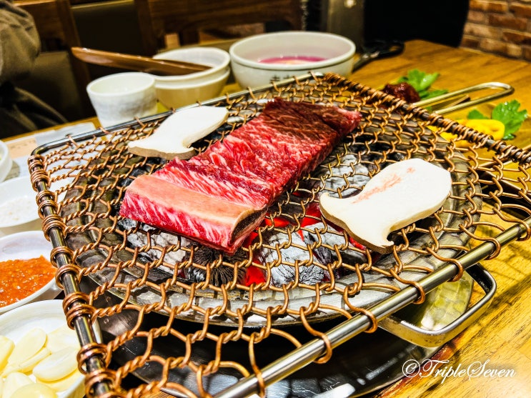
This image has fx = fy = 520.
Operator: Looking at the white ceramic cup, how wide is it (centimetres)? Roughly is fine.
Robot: About 7 centimeters
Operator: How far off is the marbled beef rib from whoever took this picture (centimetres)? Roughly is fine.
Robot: About 38 centimeters
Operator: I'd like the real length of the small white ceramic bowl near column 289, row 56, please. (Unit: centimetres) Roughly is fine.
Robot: About 15 centimeters
